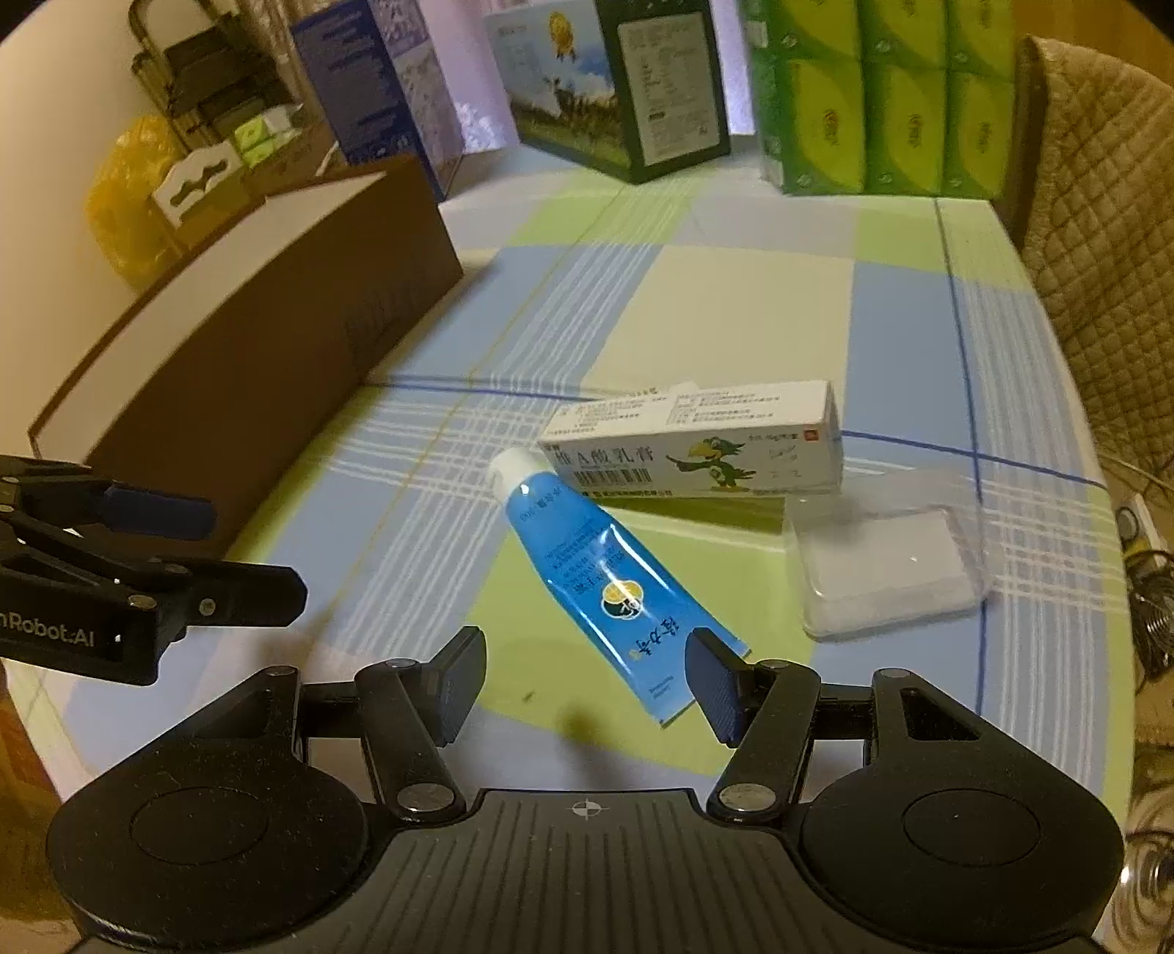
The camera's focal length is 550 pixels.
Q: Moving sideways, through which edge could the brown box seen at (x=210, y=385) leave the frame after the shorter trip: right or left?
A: left
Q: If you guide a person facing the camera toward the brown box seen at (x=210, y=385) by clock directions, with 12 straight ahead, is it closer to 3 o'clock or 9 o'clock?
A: 3 o'clock
